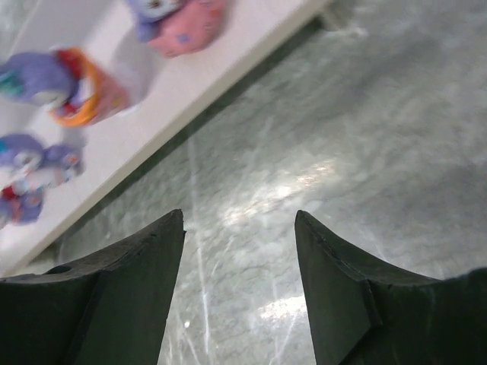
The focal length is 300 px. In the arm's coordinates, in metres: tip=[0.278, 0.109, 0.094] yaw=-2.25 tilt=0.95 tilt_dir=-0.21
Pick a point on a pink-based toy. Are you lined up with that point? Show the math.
Pink-based toy: at (188, 30)
Spot straight below the gripper: (306, 199)
Offset right in the picture: about -0.033 m
Offset up in the picture: about 0.099 m
Picture right, in the arm's axes = (cos(yaw), sin(yaw)) = (cos(-2.25), sin(-2.25)) = (-0.628, -0.778)
Picture up, in the arm's axes = (-sin(yaw), cos(yaw)) = (0.778, -0.628)
Move = offset right * picture right + offset up * picture up = -0.033 * (-0.628, -0.778) + 0.099 * (0.778, -0.628) = (0.098, -0.036) m
New position = tip + move = (0.278, 0.109) + (0.098, -0.036) = (0.376, 0.073) m
Length of the move = sqrt(0.098^2 + (-0.036)^2) = 0.104 m
Lined up (within 0.02 m)? 0.104 >= 0.02, so no
